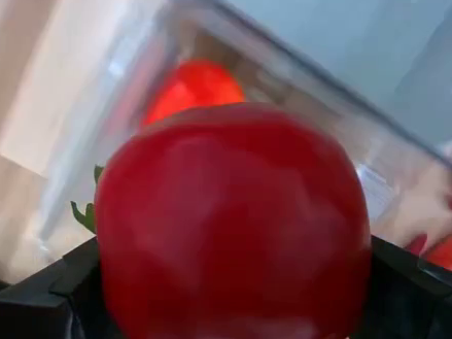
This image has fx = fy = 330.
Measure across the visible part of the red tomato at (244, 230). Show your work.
Actual size ≈ 5.8 cm
Opposite edges: (97, 230), (369, 230)
Size in the image = 369 − 97 = 272 px
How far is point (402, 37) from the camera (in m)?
0.240
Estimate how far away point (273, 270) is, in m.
0.064
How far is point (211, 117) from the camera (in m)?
0.071
